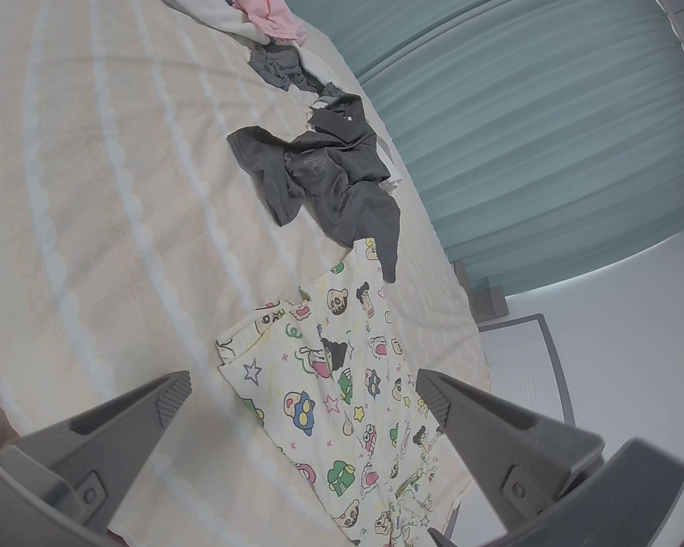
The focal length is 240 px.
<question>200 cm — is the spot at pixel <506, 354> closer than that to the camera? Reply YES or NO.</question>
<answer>YES</answer>
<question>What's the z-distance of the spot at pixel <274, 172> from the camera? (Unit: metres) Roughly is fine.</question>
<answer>0.28 m</answer>
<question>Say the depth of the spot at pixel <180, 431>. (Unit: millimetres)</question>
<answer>143 mm</answer>
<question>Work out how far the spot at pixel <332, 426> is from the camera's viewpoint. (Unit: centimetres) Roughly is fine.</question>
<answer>28 cm</answer>
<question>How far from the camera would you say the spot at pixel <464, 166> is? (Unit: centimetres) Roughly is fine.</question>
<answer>131 cm</answer>
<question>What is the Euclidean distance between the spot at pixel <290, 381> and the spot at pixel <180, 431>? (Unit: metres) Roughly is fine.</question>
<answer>0.13 m</answer>
